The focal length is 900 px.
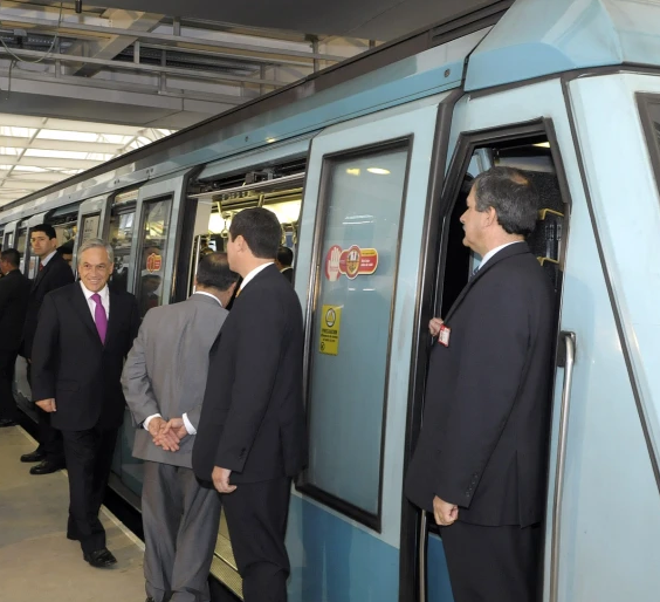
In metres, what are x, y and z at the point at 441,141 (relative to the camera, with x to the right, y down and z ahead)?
(0.39, -0.56, 3.19)

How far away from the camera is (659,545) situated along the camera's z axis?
236cm

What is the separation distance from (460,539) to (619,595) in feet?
1.82

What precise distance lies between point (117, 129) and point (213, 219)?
1176cm

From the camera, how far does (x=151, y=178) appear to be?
698cm

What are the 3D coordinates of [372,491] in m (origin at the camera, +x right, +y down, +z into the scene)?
(0.17, 0.74, 3.51)

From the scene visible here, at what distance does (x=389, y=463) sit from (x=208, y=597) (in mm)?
1807

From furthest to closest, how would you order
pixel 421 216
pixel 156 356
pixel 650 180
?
pixel 156 356
pixel 421 216
pixel 650 180

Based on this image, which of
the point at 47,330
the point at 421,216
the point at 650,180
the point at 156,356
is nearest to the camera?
the point at 650,180

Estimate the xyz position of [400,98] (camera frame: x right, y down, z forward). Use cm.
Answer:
(28, -80, 361)

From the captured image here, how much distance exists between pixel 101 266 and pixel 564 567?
12.3 feet

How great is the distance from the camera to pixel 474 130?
310 cm

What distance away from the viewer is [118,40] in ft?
30.3

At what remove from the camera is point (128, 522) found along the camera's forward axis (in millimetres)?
7001

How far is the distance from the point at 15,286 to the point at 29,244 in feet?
11.9

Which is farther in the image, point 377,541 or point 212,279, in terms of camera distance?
point 212,279

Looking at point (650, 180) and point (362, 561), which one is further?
point (362, 561)

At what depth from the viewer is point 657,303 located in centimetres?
247

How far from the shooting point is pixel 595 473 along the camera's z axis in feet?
8.37

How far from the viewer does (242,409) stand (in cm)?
358

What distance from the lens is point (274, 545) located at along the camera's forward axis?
3.78 m

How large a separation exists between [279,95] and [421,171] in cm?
178

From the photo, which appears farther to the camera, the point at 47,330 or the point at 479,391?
the point at 47,330
